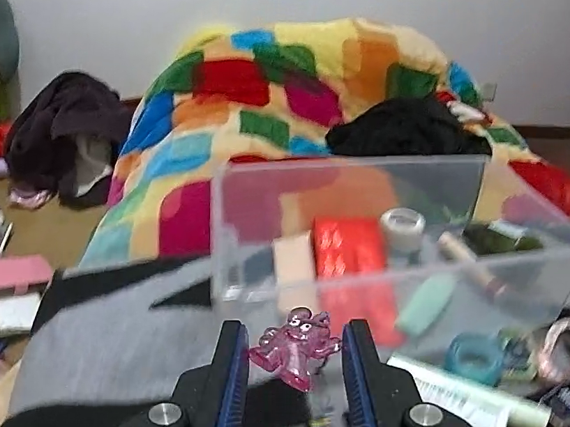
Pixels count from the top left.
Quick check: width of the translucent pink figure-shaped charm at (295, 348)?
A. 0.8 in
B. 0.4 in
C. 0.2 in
A.

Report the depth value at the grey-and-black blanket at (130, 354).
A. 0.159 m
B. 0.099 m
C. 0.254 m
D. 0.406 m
C.

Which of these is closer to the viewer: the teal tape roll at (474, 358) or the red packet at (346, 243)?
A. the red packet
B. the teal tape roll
B.

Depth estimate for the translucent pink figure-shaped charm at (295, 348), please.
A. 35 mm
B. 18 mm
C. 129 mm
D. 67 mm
C.

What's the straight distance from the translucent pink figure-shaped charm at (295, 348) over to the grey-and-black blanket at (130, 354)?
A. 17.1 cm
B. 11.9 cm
A.

